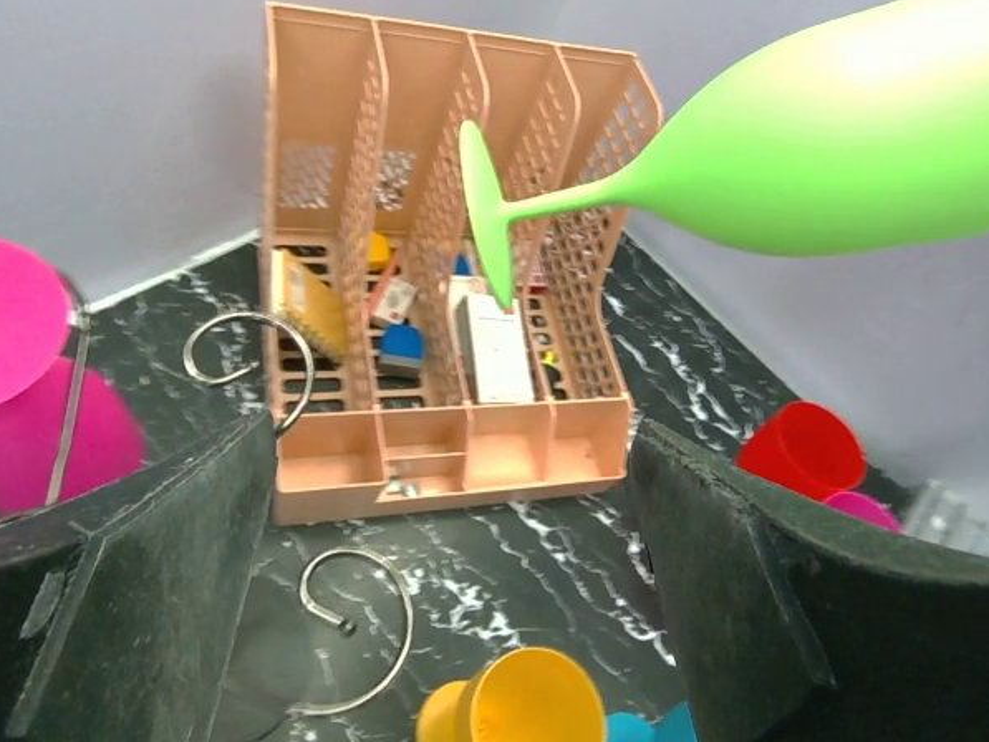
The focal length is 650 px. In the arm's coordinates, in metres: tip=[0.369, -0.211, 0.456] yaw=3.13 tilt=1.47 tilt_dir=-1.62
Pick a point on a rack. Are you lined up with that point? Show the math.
Rack: pixel (371, 95)
Going straight down, the gripper lands at: (289, 674)
Gap right in the picture: about -0.011 m (measured parallel to the ground, though from here the point appears right of the landing spot)
Gap up in the picture: about 0.397 m
Picture right, in the arm's axes = (cos(yaw), sin(yaw)) = (cos(3.13), sin(3.13)) = (-1.000, 0.012)
Picture up, in the arm's axes = (-sin(yaw), cos(yaw)) = (-0.012, -1.000)
Move = gap right * picture right + gap up * picture up = -0.011 * (-1.000, 0.012) + 0.397 * (-0.012, -1.000) = (0.006, -0.397) m
Target = tip + move = (0.369, -0.211) + (0.006, -0.397) = (0.375, -0.608) m
Length of the move = sqrt(0.006^2 + (-0.397)^2) = 0.397 m
Lined up (within 0.02 m)? 0.397 >= 0.02, so no
